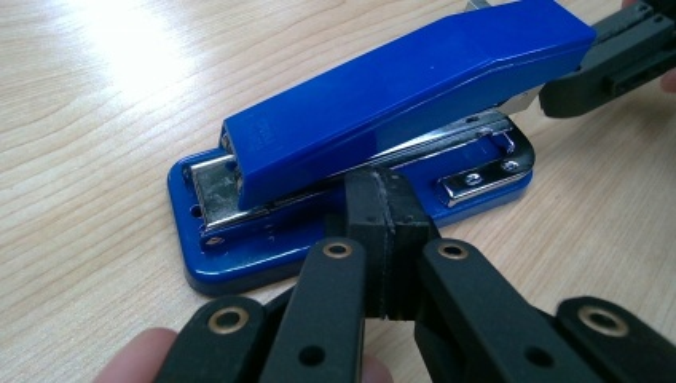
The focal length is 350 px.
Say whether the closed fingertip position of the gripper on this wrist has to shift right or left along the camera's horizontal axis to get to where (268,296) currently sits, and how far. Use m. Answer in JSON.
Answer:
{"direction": "left", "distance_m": 0.031}

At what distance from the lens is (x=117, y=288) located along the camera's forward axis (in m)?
0.103

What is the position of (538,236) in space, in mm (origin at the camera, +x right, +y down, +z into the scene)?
(76, 17, 131)

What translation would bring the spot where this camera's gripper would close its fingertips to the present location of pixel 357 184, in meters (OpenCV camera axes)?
(-0.005, -0.009, -0.026)

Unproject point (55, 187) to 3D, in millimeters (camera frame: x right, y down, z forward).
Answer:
(-98, -1, 119)

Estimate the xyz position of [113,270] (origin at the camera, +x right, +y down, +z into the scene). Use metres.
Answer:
(-0.069, 0.024, 0.105)

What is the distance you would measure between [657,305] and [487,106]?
0.096m

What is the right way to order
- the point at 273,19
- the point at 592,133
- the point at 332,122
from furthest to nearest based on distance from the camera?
1. the point at 273,19
2. the point at 592,133
3. the point at 332,122

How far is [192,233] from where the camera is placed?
0.339 ft

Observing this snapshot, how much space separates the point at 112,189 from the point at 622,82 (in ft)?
0.604

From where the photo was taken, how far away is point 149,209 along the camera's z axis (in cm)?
11.8

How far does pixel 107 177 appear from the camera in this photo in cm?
12.3

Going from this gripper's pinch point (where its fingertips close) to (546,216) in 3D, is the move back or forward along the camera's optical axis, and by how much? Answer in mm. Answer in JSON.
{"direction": "forward", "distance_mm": 23}

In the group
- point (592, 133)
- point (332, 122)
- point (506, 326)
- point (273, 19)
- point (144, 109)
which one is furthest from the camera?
point (273, 19)

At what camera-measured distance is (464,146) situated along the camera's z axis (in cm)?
13.3

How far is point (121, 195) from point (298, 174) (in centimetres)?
7.1

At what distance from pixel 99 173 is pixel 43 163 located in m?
0.020

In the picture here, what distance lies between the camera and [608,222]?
0.454 feet

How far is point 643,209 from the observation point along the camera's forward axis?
0.144 m

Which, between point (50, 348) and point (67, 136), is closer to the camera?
point (50, 348)

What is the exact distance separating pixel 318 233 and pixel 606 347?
0.073 meters

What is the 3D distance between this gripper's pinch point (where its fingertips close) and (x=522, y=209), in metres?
0.068

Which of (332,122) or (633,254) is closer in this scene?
(332,122)

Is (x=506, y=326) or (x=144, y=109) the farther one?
(x=144, y=109)

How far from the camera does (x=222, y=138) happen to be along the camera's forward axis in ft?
0.329

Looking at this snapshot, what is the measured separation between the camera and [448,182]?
4.69 inches

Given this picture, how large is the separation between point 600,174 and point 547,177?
27 millimetres
